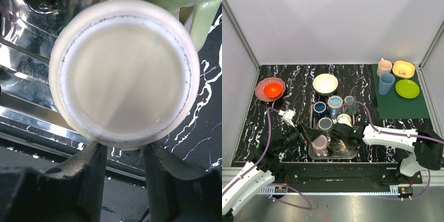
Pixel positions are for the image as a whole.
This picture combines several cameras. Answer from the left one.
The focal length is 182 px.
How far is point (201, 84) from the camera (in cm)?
20.7
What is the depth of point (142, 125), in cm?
10.5
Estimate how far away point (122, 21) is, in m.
0.08
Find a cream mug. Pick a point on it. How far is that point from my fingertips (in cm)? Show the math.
Where the fingertips would meet: at (124, 136), depth ≈ 14.9 cm
Cream mug: at (122, 74), depth ≈ 9.3 cm
Ahead = object depth − fingertip depth = 9.3 − 14.9 = -5.6 cm
Right of the fingertips ≈ 0.0 cm
Down from the fingertips ≈ -3.9 cm
Distance = √(ahead² + right² + down²) = √((-5.6)² + 0.0² + (-3.9)²) = 6.8 cm
